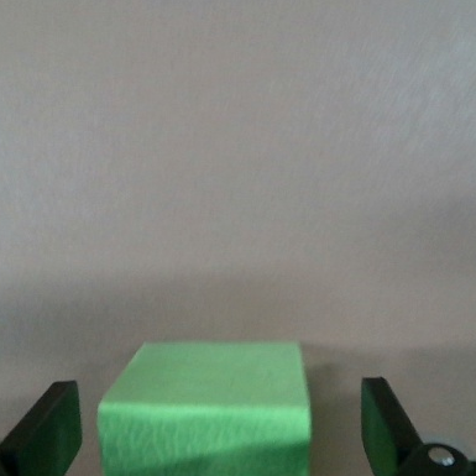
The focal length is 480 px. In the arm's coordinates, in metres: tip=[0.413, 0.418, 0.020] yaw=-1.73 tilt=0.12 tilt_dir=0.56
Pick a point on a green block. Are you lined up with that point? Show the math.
Green block: pixel (205, 420)
Going straight down, the gripper lands at: (222, 386)
Offset right in the image: about 0.000 m
Offset up in the image: about 0.005 m (as if seen from straight overhead; perspective puts the point's pixel below the landing spot)
Image right, in the arm's axes = (cos(yaw), sin(yaw)) = (cos(-1.73), sin(-1.73)) = (-0.159, -0.987)
Image up, in the arm's axes = (-sin(yaw), cos(yaw)) = (0.987, -0.159)
Move = offset right * image right + offset up * image up = 0.000 * (-0.159, -0.987) + 0.005 * (0.987, -0.159) = (0.005, -0.001) m
Target = tip + move = (0.413, 0.418) + (0.005, -0.001) = (0.418, 0.417) m
Distance to move = sqrt(0.005^2 + (-0.001)^2) = 0.005 m
Lined up (within 0.02 m)? 0.005 < 0.02, so yes
